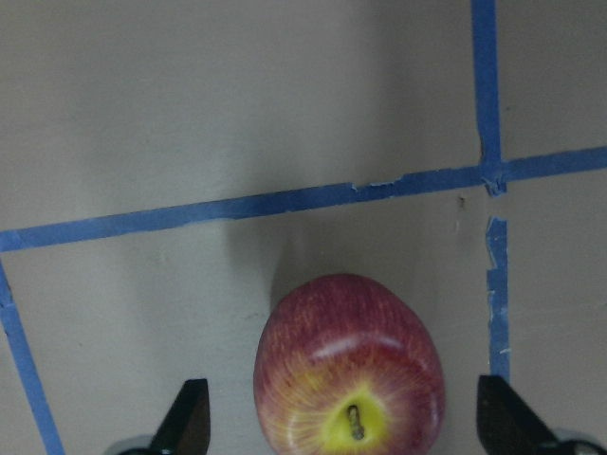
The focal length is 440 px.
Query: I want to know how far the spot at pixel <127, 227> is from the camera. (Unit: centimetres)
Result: Maybe 20.6 centimetres.
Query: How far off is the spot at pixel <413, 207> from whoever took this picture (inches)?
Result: I'd say 8.0 inches.
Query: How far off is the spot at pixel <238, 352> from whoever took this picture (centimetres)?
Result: Around 22.3 centimetres.
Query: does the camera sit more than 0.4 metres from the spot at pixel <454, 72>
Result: No.
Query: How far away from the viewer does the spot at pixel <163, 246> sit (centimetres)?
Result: The spot at pixel <163, 246> sits about 20.9 centimetres away.
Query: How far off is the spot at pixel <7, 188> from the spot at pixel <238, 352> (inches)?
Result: Around 5.2 inches.
